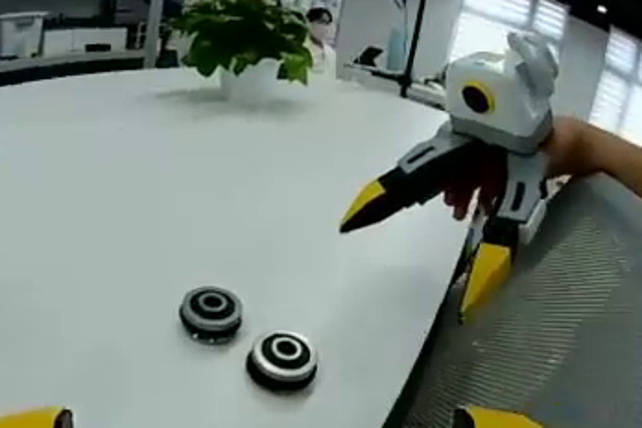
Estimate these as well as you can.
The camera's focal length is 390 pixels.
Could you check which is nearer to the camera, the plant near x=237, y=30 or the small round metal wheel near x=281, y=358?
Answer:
the small round metal wheel
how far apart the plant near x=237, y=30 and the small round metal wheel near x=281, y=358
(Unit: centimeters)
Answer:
Close to 80.7cm.
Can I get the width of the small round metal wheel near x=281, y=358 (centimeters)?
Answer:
I'd say 4.4cm.
